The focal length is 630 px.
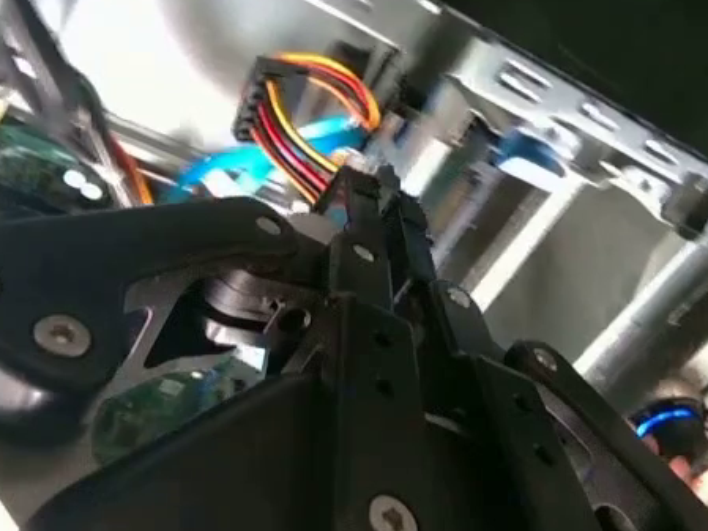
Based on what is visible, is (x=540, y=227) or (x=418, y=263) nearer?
(x=418, y=263)

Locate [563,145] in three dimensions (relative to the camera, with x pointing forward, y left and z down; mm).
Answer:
(172, -57, -33)

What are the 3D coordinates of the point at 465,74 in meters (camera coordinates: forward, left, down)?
(0.147, -0.026, -0.045)

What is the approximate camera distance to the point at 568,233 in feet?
0.887

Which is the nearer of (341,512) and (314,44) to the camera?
(341,512)

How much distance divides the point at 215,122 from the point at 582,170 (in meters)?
0.201

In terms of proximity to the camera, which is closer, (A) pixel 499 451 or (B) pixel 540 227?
(A) pixel 499 451

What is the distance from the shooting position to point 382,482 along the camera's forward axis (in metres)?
0.068

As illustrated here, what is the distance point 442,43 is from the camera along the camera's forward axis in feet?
0.463

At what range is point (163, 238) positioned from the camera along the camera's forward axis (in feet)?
0.307

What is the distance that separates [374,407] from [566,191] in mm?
129

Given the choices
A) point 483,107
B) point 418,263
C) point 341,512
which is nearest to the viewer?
point 341,512

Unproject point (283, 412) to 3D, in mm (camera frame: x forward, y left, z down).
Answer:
(81, 9, 19)

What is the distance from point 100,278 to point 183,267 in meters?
0.014

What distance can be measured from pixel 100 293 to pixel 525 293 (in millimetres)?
235

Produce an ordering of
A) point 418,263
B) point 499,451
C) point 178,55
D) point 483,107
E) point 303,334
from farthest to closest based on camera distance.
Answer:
point 178,55
point 483,107
point 418,263
point 303,334
point 499,451

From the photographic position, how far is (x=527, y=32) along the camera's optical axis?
13.8 centimetres

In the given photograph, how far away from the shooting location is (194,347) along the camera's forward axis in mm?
103

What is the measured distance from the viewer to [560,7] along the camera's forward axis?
13.6 centimetres

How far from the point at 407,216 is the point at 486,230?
5.4 cm

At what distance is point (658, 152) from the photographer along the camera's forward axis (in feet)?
0.544

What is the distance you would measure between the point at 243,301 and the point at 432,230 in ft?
0.319

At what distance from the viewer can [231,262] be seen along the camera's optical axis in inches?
3.97
